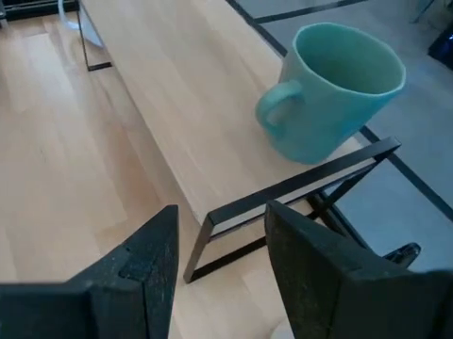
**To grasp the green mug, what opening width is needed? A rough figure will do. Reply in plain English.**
In reality, the green mug is 3in wide.

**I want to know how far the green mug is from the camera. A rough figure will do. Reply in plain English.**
Along the camera's viewing axis, the green mug is 10in out.

